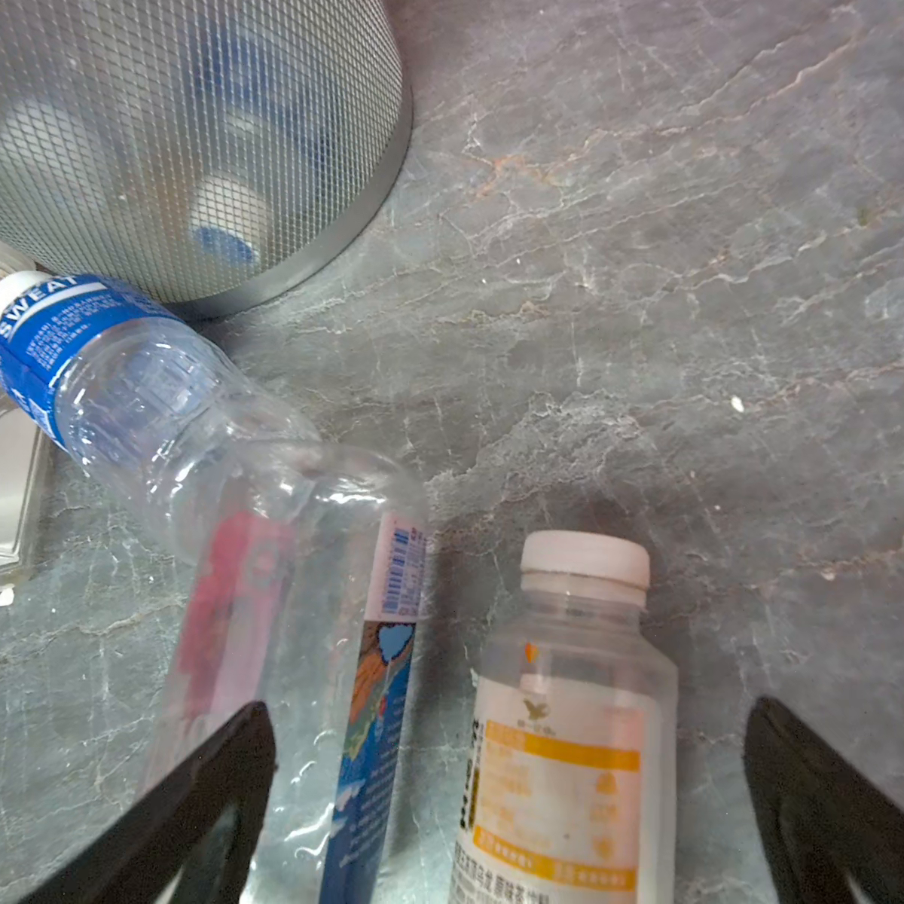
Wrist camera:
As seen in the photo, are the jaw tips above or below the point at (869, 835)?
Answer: above
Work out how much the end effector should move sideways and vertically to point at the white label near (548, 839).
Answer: 1.2 cm to the right, 4.2 cm down
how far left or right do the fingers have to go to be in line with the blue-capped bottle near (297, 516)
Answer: 6.1 cm to the left
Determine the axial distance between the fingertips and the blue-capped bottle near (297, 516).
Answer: 6.8 cm
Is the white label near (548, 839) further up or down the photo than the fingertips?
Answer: down
